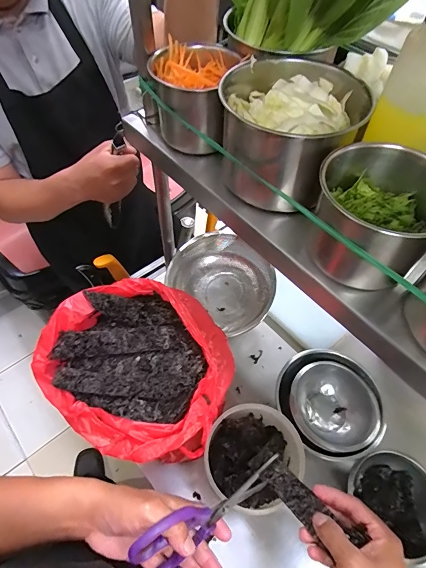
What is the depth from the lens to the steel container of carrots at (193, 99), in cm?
45.1
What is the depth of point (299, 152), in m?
0.35
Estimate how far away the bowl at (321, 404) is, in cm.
64.2
